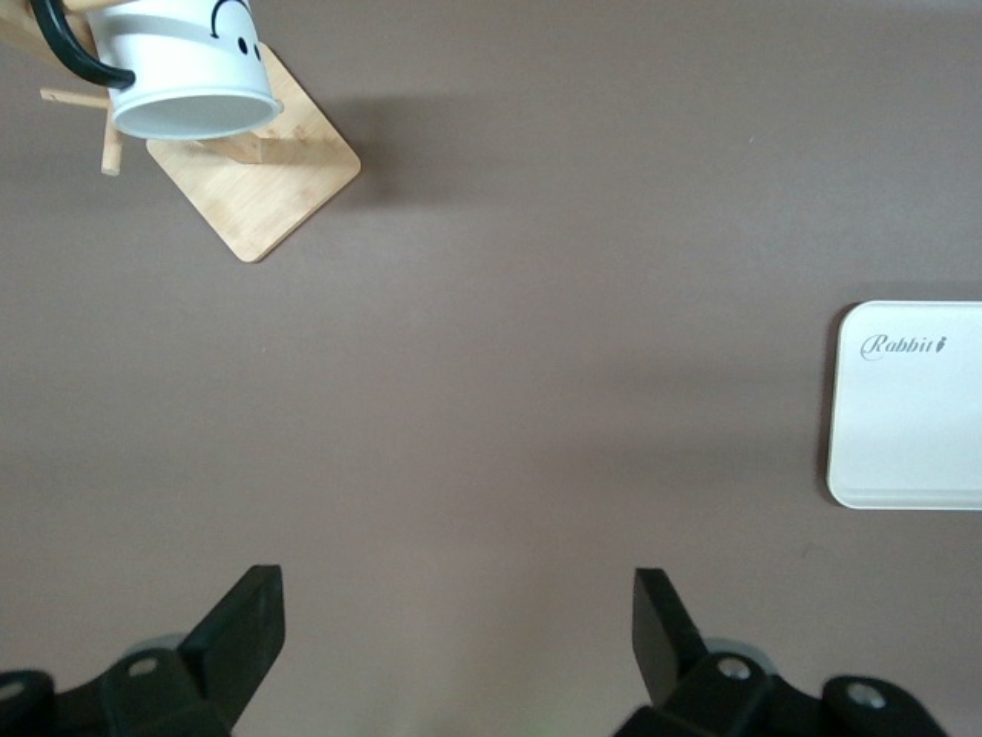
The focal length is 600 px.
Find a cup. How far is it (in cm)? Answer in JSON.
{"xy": [178, 65], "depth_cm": 32.1}
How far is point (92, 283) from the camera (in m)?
0.62
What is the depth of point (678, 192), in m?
0.60
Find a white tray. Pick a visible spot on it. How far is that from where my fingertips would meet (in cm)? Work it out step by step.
Where the fingertips would meet: at (458, 600), depth: about 16.4 cm
White tray: at (906, 449), depth: about 62.9 cm
Forward = object depth - fingertip depth = 62.9 - 16.4 = 46.5 cm
Right of the fingertips: about 44.8 cm
Down from the fingertips: about 1.7 cm
Distance = sqrt(forward^2 + right^2 + down^2) = sqrt(46.5^2 + 44.8^2 + 1.7^2) = 64.6 cm
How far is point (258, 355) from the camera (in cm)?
63.2
